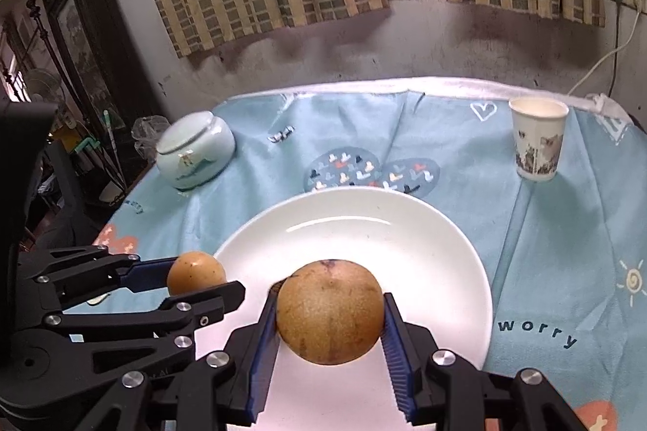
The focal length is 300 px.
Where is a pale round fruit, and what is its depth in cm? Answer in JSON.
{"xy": [329, 304], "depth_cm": 9.6}
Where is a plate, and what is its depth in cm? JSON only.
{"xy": [326, 417], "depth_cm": 18.8}
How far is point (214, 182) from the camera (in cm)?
43.5
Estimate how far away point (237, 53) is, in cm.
103.6
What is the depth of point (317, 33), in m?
0.89
